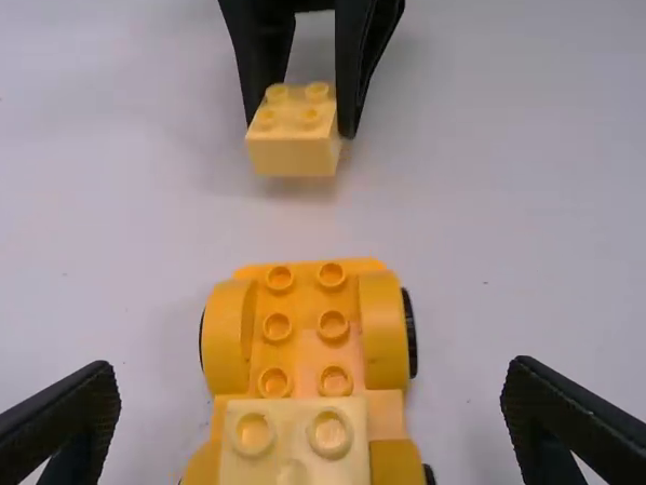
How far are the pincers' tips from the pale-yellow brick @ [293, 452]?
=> 0.015 metres
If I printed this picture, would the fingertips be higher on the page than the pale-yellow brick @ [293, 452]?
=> yes
